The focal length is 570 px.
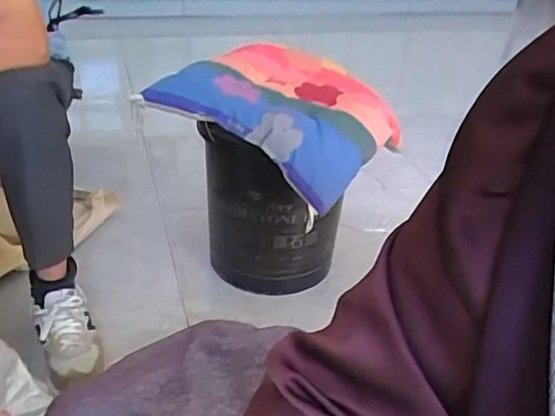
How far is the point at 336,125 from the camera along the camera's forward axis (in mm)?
1056

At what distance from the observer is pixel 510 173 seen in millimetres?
237

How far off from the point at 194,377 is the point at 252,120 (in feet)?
1.637

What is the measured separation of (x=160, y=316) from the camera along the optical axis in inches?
46.99

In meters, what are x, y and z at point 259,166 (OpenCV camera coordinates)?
(-0.035, -0.081, 1.098)

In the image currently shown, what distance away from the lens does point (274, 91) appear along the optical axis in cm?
114.8

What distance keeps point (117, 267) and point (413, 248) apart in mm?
1272

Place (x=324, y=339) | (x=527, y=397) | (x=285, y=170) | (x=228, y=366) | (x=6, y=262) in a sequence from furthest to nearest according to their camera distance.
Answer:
1. (x=6, y=262)
2. (x=285, y=170)
3. (x=228, y=366)
4. (x=324, y=339)
5. (x=527, y=397)

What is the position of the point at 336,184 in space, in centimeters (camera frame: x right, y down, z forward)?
(10.8, -4.4, 102.9)

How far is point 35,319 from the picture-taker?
1056 mm

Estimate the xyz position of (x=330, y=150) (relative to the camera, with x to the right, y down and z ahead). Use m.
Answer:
(0.097, -0.106, 1.030)

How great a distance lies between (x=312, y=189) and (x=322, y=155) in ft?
0.215

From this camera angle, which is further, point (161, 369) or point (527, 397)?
point (161, 369)

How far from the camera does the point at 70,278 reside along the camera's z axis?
108.6 cm

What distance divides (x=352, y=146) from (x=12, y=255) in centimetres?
81.0

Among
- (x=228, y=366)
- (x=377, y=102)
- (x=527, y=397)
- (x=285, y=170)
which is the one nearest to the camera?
(x=527, y=397)

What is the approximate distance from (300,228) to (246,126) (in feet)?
0.877

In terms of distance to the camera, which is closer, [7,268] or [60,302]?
[60,302]

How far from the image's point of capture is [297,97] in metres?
1.158

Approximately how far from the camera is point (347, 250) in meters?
1.456

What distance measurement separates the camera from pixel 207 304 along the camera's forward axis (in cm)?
125.7

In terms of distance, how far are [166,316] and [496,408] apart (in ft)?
3.329
